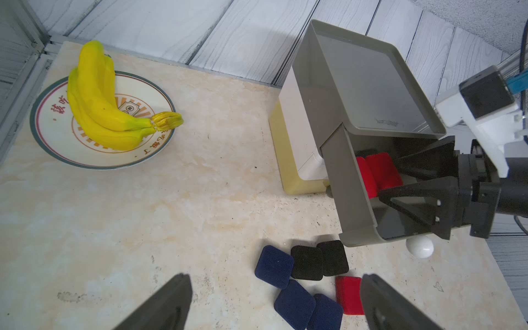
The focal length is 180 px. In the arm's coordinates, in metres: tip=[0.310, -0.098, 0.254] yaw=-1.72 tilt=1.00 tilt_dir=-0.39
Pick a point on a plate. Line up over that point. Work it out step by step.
Plate: at (142, 100)
Where the gripper would land: (219, 278)
Offset right in the image ≈ -0.184 m
Offset up in the image ≈ 0.289 m
Image right, in the arm's axes = (cos(yaw), sin(yaw)) = (cos(-1.72), sin(-1.72)) = (-0.149, -0.989)
Image up, in the arm's axes = (-sin(yaw), cos(yaw)) = (0.989, -0.149)
Move = offset right × image right + offset up × image up = -0.184 × (-0.149, -0.989) + 0.289 × (0.989, -0.149) = (0.313, 0.139) m
Goal = tip + move = (0.310, -0.098) + (0.313, 0.139) = (0.623, 0.041) m
Length of the move = √(0.313² + 0.139²) = 0.342 m
Lined up before the move (within 0.02 m)? 0.342 ≥ 0.02, so no
